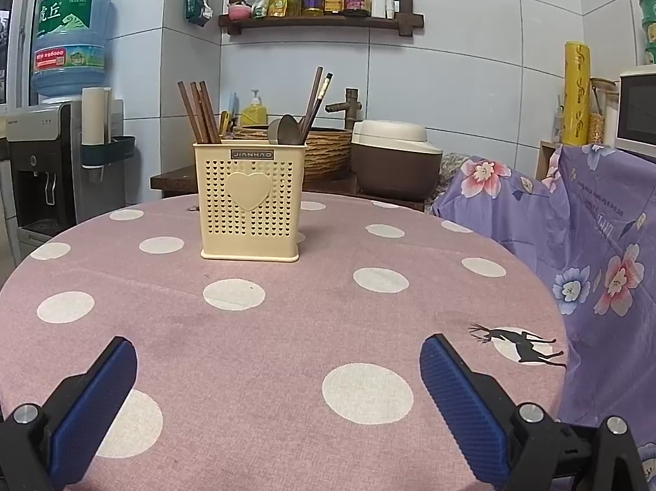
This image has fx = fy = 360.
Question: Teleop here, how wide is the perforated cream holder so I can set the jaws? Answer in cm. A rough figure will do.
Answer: ~13 cm

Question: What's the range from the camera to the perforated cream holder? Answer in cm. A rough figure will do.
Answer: ~44 cm

